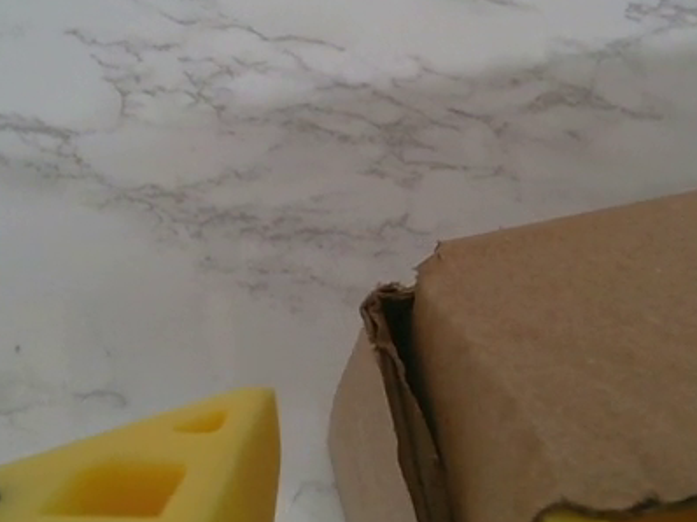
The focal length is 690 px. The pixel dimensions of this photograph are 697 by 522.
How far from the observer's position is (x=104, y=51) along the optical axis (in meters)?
0.299

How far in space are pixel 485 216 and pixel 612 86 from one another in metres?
0.096

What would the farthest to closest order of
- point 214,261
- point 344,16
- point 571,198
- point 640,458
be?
1. point 344,16
2. point 571,198
3. point 214,261
4. point 640,458

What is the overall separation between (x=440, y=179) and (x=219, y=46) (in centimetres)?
11.6

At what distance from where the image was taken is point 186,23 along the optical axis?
1.009 feet

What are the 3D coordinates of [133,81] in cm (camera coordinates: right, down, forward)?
(-9.2, -7.8, 29.4)

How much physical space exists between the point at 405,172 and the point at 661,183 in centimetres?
11.4

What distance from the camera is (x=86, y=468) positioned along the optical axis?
0.073 meters

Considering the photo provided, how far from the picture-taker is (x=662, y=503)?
6.6 cm

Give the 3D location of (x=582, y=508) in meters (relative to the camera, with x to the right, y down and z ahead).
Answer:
(0.022, 0.023, 0.065)

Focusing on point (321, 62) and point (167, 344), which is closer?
point (167, 344)

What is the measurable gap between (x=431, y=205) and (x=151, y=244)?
113 millimetres

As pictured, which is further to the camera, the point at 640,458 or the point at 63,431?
the point at 63,431

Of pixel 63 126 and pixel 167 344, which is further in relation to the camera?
pixel 63 126

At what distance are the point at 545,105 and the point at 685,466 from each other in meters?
0.258

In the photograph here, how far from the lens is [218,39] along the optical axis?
0.306 m

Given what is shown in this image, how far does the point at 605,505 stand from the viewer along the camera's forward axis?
2.59 inches

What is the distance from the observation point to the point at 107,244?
267 millimetres

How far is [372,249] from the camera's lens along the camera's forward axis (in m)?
0.274

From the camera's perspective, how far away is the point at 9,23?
0.301 metres

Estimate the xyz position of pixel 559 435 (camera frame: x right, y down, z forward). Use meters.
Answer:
(0.023, 0.019, 0.074)

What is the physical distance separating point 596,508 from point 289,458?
18.8 centimetres

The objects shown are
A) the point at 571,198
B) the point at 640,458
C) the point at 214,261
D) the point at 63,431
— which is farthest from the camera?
the point at 571,198
